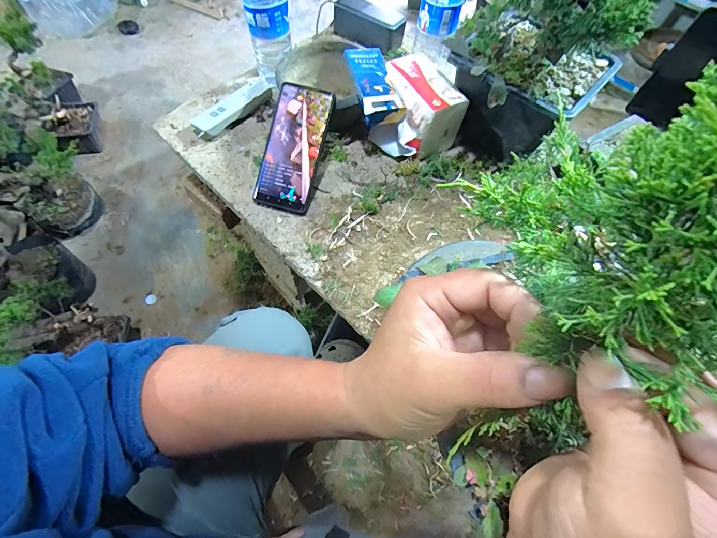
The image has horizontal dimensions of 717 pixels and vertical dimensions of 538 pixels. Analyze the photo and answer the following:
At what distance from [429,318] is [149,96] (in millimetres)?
1757

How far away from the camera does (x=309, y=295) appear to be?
38.59 inches

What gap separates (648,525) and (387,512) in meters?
0.943

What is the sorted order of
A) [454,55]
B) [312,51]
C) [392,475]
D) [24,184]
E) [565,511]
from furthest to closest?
[24,184] > [392,475] > [312,51] > [454,55] > [565,511]

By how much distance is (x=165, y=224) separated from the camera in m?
1.234

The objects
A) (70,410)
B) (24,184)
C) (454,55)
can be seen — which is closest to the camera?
(70,410)

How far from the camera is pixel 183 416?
25.6 cm

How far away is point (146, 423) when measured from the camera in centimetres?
25.9

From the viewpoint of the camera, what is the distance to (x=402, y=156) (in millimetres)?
506

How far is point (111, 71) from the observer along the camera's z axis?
161.5cm

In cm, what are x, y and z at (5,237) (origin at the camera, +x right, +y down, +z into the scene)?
(-120.5, -10.9, 118.1)

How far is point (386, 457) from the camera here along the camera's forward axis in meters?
0.927

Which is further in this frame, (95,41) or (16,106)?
(95,41)

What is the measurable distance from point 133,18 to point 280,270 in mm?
1551

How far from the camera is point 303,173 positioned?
1.527 ft

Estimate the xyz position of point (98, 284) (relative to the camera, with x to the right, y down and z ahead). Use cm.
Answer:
(-86.2, 5.0, 114.5)

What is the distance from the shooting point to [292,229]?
46.9 centimetres

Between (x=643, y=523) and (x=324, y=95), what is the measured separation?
49.0cm

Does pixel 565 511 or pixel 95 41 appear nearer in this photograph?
pixel 565 511

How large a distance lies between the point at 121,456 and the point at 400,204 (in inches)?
15.89

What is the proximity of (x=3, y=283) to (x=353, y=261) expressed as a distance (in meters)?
1.165

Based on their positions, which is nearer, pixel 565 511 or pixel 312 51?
pixel 565 511

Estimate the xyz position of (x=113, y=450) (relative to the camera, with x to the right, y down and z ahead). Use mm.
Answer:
(-177, 131, 250)
